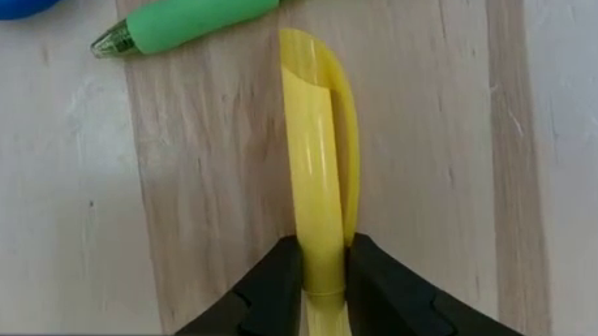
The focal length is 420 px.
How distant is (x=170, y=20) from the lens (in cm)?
8.5

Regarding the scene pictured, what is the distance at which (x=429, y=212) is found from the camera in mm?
95

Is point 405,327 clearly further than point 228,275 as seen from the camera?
No

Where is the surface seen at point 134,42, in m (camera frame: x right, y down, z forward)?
(-0.034, -0.026, 0.087)

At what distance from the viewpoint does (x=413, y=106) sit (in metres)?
0.092

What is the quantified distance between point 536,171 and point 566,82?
2.0 cm

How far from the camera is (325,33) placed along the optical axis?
0.293ft

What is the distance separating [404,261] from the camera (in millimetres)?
97

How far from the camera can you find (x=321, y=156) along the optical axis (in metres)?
0.092

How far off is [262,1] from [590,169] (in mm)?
80

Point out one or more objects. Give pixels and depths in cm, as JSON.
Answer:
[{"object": "yellow highlighter", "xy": [321, 194], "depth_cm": 9.3}, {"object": "green pen", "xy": [219, 1], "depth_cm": 8.5}]

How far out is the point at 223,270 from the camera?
0.097 metres

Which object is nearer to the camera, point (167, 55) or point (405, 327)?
point (405, 327)

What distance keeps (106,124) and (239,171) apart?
0.031m

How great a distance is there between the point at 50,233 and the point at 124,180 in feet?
0.073

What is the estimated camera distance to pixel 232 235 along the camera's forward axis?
96 mm

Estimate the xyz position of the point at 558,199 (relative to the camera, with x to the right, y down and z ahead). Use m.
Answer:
(0.058, 0.007, 0.095)
